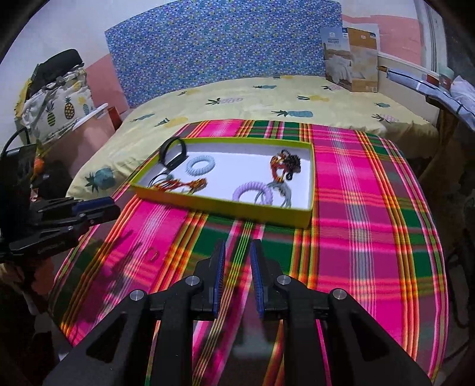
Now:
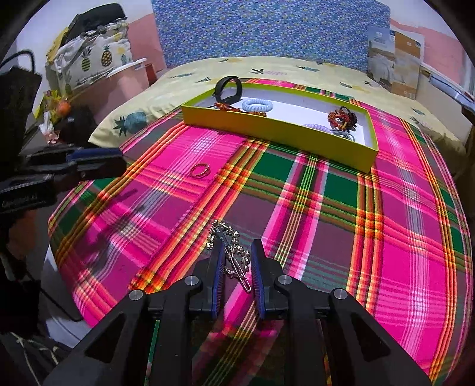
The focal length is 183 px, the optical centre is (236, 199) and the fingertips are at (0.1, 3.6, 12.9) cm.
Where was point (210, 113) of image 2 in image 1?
[152, 193]
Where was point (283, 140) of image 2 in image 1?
[220, 210]
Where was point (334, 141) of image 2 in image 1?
[265, 210]
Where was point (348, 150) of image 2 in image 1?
[280, 214]
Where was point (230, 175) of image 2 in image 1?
[174, 257]
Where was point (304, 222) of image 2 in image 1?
[235, 295]
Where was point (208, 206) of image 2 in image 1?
[160, 288]
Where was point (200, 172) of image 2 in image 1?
[152, 256]
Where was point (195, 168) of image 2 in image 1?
[148, 252]
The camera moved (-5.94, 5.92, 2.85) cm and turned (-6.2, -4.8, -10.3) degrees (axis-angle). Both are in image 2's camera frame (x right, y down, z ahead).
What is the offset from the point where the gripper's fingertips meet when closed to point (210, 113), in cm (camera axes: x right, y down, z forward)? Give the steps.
Same point in image 1: (152, 193)
Lens distortion: too large to triangulate
Depth by eye ~ 23.2 cm
Right of the camera ~ -3.6 cm
Down from the camera ~ -11.8 cm
Offset = (right, down, depth) - fingertips = (-3.6, -11.8, 23.2) - (0.1, 3.6, 12.9) = (-3.7, -15.4, 10.3) cm
If I closed now, would that point be between the fingertips? no
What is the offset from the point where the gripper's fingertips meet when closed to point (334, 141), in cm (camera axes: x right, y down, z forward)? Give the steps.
Same point in image 1: (265, 210)
Lens distortion: too large to triangulate
Depth by eye ~ 17.2 cm
Right of the camera ~ 10.7 cm
Down from the camera ~ -6.3 cm
Offset = (right, down, depth) - fingertips = (10.7, -6.3, 17.2) - (0.1, 3.6, 12.9) = (10.6, -9.9, 4.3) cm
If I closed now, would that point be between the fingertips? no
